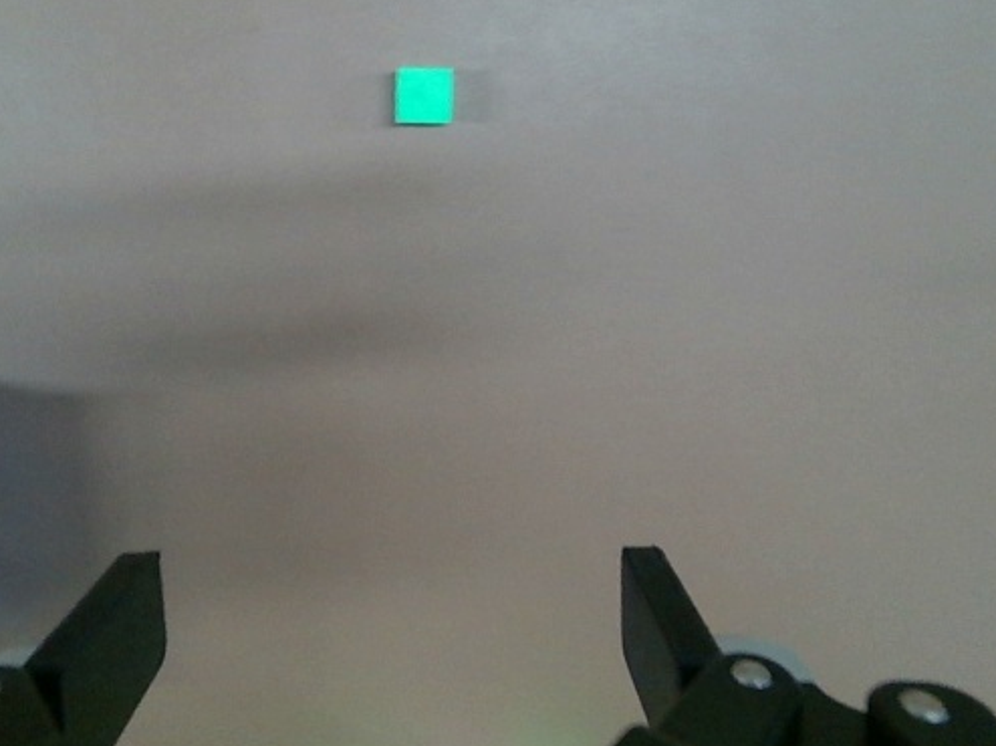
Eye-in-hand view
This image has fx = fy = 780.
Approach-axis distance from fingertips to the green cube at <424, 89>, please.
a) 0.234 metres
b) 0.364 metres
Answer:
b)
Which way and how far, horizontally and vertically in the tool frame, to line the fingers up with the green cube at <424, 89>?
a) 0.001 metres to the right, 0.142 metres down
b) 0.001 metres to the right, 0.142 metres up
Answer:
b)
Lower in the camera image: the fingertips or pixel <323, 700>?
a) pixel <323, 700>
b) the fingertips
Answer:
a)
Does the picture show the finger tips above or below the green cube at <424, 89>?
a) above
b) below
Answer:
b)
